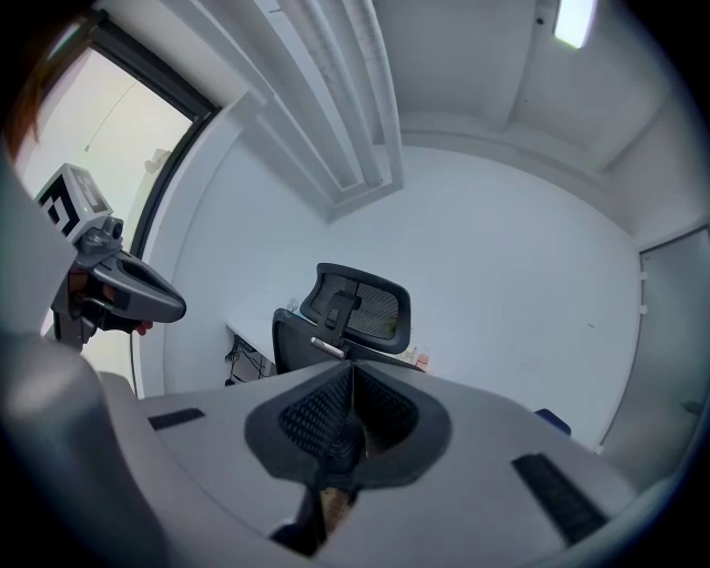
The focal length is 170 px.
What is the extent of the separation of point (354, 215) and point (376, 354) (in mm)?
1138

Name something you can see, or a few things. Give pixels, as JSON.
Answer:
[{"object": "chair", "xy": [353, 318]}]

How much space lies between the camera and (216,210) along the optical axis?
0.576m

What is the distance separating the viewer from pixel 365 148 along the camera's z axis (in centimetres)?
88.2

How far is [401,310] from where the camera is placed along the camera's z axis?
40.6 cm

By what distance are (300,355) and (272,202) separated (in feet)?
2.694

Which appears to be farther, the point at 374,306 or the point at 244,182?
the point at 244,182

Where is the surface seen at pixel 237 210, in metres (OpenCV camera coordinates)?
(-0.565, -0.344, 0.672)

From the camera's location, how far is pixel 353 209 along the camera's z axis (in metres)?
1.280

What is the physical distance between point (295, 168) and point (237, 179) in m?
0.395

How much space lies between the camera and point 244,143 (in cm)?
55.6

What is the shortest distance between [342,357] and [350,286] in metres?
0.170

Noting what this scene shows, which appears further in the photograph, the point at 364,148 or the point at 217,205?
the point at 364,148

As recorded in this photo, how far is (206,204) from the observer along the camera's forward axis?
525 mm

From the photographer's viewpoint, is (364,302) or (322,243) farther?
(322,243)

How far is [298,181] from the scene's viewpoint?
0.949 metres

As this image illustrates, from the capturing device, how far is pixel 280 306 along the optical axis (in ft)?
3.655

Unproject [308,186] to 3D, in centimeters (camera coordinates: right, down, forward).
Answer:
(-32.0, -65.3, 104.0)
